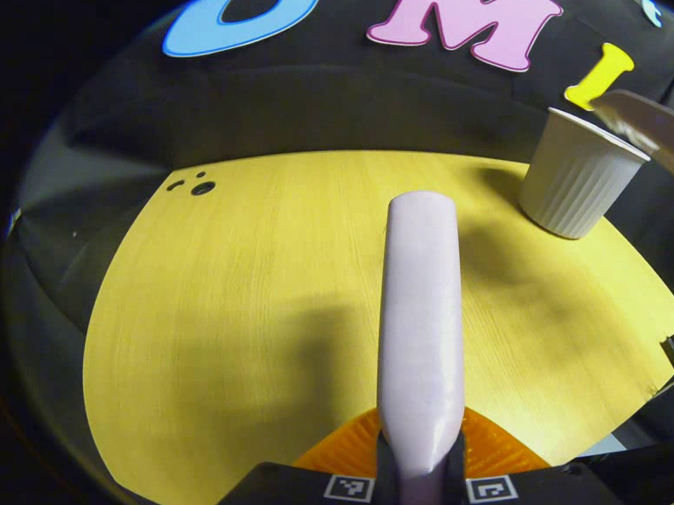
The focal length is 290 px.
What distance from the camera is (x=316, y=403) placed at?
0.735ft

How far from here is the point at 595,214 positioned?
0.339 m

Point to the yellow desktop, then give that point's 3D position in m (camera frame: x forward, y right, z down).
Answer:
(225, 310), at (0.308, -0.135, 0.072)

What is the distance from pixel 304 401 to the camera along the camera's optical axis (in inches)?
8.90

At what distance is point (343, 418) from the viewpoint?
21.1 cm

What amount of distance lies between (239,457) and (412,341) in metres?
0.226

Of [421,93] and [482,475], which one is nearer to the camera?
[482,475]

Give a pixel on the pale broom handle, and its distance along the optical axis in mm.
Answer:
[420,310], 113 mm

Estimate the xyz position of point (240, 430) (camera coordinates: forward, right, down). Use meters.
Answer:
(0.203, -0.107, 0.179)

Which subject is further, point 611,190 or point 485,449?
point 611,190

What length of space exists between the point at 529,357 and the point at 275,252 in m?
0.354

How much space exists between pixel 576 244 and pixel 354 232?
16.90 inches

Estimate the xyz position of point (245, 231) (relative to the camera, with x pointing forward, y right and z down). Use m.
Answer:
(0.413, -0.142, -0.037)

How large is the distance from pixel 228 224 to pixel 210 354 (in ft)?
0.785

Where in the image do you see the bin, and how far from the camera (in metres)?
[580, 184], 0.319 metres

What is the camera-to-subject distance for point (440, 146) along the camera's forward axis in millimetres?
623

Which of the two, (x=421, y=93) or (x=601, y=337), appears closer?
(x=601, y=337)

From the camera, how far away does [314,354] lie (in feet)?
0.865

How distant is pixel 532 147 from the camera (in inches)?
22.85

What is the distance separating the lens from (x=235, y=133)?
56.6cm
